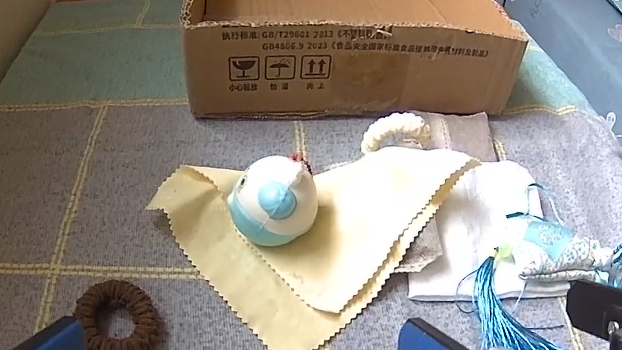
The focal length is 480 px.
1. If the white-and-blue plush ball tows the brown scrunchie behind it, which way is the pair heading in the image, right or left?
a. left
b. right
b. right
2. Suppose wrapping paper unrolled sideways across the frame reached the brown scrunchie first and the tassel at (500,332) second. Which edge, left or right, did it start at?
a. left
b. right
a. left
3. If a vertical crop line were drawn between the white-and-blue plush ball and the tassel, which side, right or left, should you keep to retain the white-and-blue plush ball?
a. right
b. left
b. left
